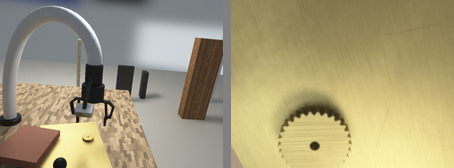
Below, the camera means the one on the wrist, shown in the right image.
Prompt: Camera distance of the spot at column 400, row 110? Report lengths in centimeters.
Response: 19 centimeters

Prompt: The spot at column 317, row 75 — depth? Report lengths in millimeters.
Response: 175 millimeters

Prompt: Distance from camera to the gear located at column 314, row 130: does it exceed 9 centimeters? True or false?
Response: true

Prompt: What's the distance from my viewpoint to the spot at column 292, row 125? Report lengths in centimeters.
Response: 17 centimeters

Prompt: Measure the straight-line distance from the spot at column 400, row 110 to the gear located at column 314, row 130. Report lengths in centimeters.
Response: 6 centimeters

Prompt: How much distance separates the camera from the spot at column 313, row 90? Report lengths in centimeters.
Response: 18 centimeters

